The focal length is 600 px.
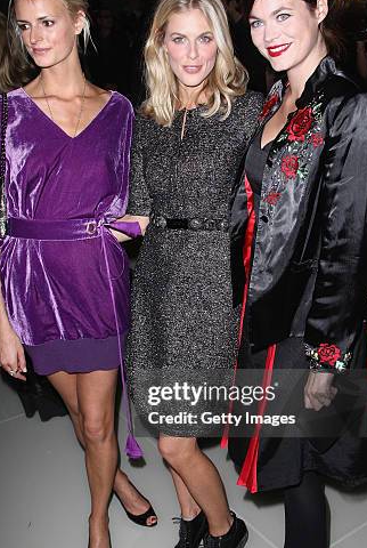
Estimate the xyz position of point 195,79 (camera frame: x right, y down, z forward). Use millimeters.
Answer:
(34, -549, 1705)

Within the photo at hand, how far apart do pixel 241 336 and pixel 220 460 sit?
112 centimetres

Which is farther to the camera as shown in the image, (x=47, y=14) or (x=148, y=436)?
(x=148, y=436)

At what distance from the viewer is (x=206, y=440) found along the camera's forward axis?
2.71 metres

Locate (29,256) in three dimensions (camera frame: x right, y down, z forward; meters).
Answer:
(-0.46, -0.05, 1.78)

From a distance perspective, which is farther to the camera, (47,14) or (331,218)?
(47,14)

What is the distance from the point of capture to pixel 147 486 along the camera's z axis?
2.50 meters

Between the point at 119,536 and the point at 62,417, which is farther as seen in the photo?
the point at 62,417

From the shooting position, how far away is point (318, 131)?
1.40 metres

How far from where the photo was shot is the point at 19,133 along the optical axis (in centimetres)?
174

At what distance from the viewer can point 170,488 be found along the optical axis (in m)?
2.48

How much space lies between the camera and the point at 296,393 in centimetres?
161

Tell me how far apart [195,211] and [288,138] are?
362mm

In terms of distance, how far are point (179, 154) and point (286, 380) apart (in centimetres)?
70

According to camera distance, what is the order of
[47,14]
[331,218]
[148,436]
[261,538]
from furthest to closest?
1. [148,436]
2. [261,538]
3. [47,14]
4. [331,218]

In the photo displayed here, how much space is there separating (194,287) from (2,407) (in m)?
1.89

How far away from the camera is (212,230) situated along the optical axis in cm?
170

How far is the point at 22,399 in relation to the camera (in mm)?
2986

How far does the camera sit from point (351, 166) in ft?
4.38

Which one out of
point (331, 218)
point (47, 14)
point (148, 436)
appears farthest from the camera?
point (148, 436)

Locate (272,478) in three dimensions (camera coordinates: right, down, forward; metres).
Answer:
(0.25, 0.57, 1.64)

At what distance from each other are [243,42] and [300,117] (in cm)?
322

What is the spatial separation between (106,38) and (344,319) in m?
6.96
